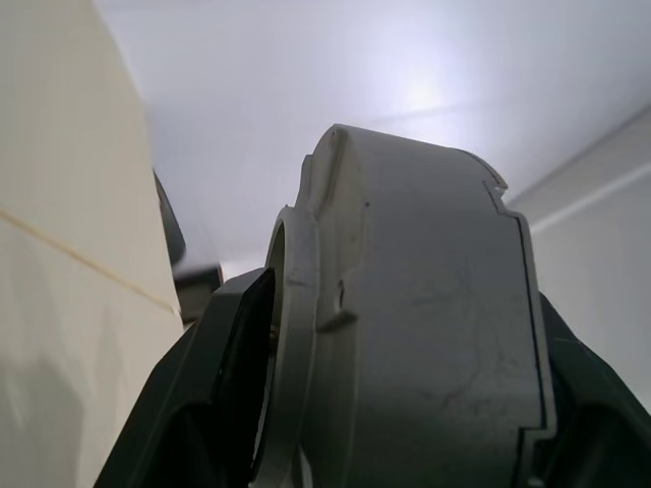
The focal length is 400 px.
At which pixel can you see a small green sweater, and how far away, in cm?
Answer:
This photo doesn't show any small green sweater.
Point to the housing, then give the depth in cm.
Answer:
(427, 334), 6.2 cm
